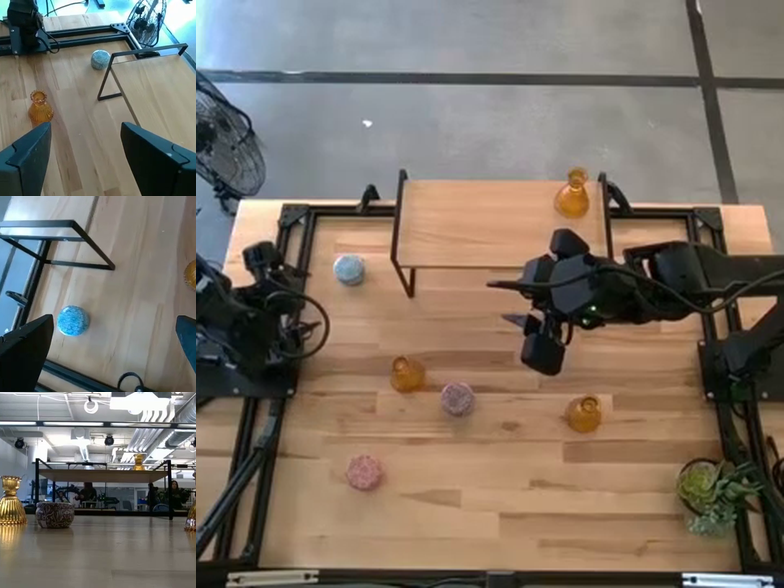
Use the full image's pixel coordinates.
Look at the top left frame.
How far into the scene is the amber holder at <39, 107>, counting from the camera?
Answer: 0.444m
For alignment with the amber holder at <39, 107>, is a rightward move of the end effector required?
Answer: no
